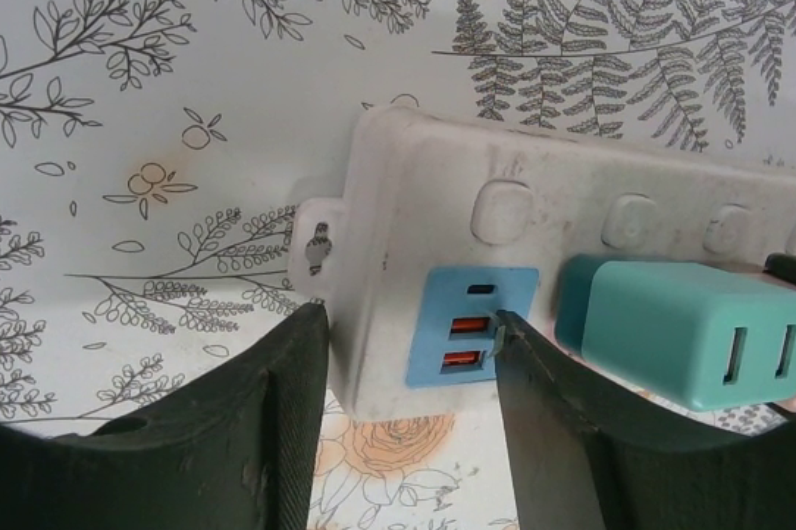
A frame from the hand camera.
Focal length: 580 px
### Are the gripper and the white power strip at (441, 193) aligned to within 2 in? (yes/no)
Yes.

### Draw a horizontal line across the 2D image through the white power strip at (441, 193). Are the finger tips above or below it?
Below.

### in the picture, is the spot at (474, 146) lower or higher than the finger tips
Higher.

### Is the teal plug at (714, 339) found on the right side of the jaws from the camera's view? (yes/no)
Yes.

